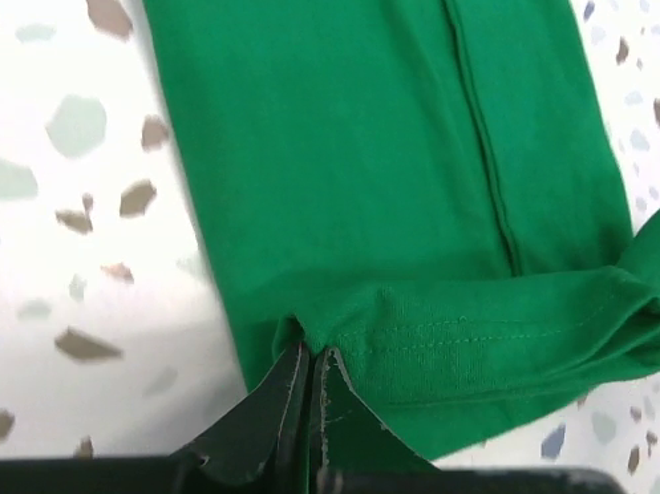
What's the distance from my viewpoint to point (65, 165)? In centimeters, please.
15.6 centimeters.
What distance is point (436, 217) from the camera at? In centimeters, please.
21.3 centimeters.
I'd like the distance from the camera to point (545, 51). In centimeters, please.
26.0 centimeters.
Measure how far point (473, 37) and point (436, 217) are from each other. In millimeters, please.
89 millimeters.
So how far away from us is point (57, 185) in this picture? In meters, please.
0.154 meters.
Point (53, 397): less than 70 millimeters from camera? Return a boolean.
False
